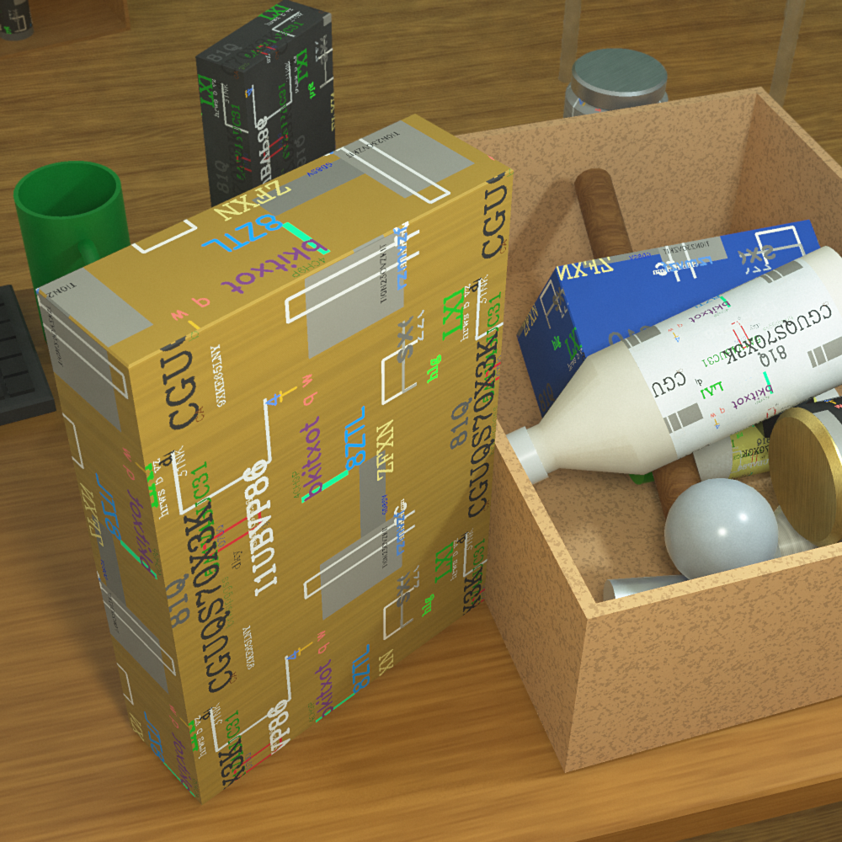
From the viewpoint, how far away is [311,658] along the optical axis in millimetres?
679

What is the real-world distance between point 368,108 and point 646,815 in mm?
1967

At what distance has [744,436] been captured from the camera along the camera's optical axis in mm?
813

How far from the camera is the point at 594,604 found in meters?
0.621

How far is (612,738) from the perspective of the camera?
68.9 cm

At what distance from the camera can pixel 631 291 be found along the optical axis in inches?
31.86

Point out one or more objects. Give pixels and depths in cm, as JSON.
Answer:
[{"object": "ball", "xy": [720, 528], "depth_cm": 68.4}]

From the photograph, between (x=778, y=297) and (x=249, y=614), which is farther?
(x=778, y=297)

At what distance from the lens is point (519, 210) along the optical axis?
0.960 metres

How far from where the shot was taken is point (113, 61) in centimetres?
260.0

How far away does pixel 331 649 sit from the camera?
2.257ft

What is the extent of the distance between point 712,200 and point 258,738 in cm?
54.0

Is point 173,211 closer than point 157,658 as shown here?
No

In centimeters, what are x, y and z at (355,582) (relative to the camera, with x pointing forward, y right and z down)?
(67.1, -3.1, 7.8)

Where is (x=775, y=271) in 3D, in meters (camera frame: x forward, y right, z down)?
(0.719, 0.183, -0.077)

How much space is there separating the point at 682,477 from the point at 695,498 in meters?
0.071

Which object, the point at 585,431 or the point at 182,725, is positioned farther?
the point at 585,431

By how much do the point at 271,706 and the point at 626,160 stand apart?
1.566 ft
